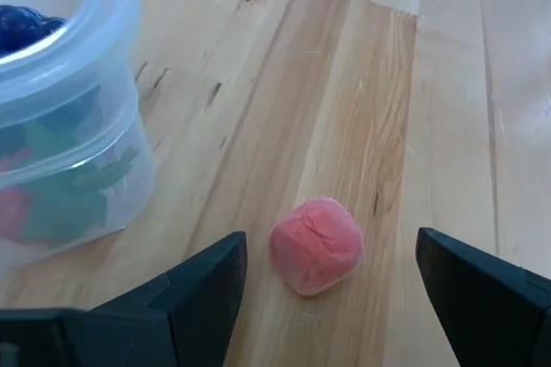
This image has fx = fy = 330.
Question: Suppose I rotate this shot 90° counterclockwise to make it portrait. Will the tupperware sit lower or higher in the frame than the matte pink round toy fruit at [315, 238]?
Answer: lower

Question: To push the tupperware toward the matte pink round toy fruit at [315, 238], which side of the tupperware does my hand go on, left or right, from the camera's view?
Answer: left

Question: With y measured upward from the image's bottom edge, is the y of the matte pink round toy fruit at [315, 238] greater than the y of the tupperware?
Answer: no

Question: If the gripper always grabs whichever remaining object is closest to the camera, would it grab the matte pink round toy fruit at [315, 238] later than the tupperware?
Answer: yes

